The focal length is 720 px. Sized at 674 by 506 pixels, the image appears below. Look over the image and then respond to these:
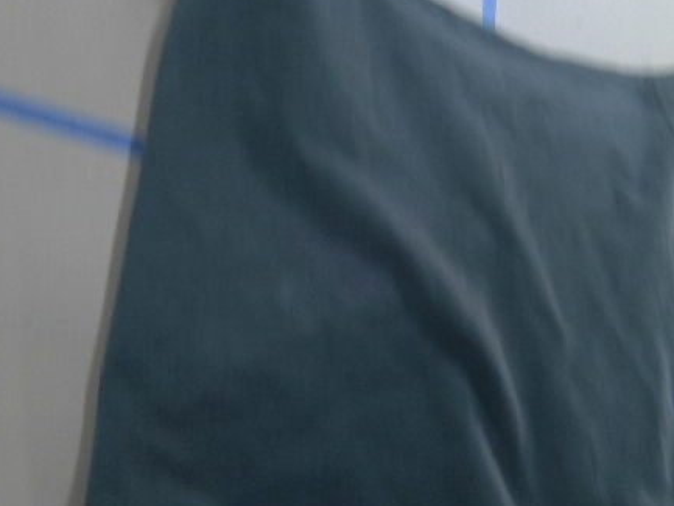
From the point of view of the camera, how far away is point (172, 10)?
1.215 ft

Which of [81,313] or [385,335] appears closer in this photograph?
[81,313]

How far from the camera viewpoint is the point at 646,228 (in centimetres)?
44.8

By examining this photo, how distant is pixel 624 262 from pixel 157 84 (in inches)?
11.33

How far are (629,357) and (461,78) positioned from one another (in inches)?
7.54

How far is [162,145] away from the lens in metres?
0.343

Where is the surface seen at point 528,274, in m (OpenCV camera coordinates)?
(0.109, 0.012, 0.405)

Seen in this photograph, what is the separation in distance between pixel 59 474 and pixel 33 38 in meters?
0.194

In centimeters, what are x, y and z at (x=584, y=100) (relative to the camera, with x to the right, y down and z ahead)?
(16.1, -10.0, 46.4)

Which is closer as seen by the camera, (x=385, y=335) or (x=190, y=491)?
(x=190, y=491)

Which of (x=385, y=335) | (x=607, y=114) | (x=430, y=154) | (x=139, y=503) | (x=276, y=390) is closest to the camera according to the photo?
(x=139, y=503)

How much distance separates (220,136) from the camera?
0.354 m

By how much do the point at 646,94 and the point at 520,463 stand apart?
0.897ft

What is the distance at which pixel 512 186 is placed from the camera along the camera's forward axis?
420 millimetres

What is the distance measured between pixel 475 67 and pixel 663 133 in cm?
14.6

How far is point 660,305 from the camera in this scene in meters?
0.437

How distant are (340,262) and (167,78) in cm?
12.1

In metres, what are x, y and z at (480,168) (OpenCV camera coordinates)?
(0.083, -0.048, 0.414)

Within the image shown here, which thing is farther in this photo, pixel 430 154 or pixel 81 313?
pixel 430 154

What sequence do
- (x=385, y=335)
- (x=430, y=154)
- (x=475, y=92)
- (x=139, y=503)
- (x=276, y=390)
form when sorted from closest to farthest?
(x=139, y=503)
(x=276, y=390)
(x=385, y=335)
(x=430, y=154)
(x=475, y=92)

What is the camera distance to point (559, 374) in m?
0.396

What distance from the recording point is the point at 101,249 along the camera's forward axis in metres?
0.325

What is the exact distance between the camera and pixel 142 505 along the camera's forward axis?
29.9 cm
